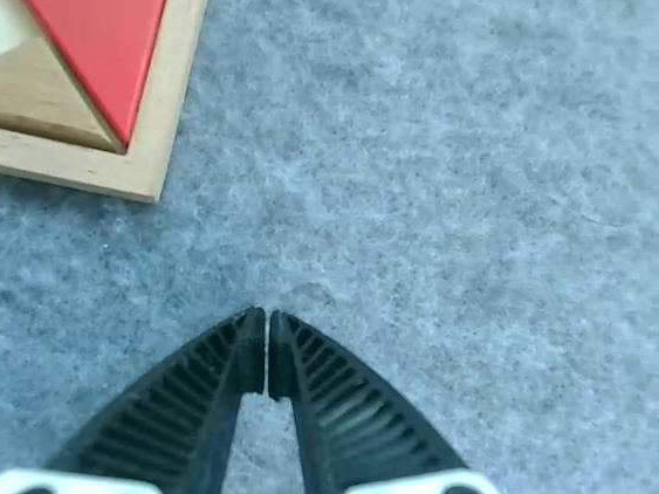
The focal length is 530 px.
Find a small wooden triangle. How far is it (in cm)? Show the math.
Location: (22, 91)
Edges: (18, 132), (38, 39)
Apparent size = sqrt((38 - 18)^2 + (132 - 39)^2) = 95 px
Real size: about 2.5 cm
Depth = focal length * real size / apparent size = 530 * 2.5 / 95 = 13.9 cm
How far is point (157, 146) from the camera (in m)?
0.136
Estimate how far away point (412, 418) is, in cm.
8.9
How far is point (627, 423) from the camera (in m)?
0.149
